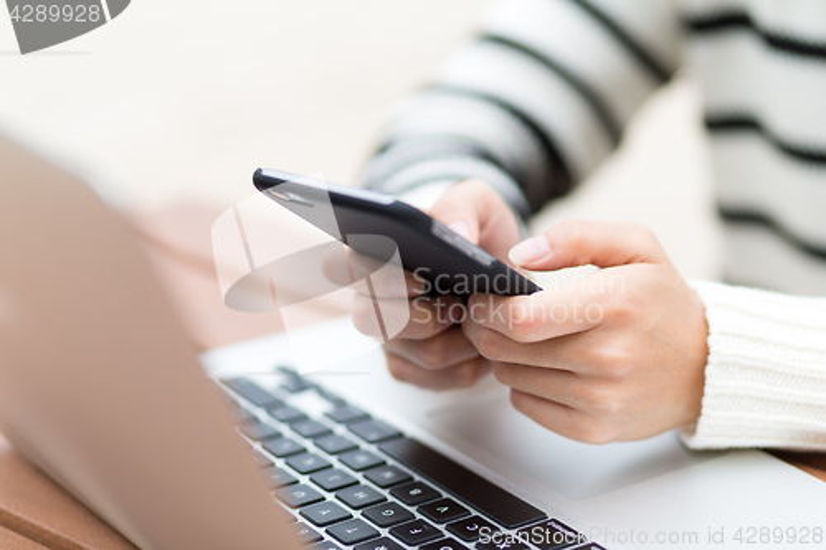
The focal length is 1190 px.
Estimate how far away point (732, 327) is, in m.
0.545
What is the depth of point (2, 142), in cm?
38.1
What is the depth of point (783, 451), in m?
0.562
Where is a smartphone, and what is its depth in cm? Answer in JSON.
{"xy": [395, 232], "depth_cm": 46.0}
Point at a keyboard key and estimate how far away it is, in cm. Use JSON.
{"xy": [463, 483], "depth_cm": 52.7}
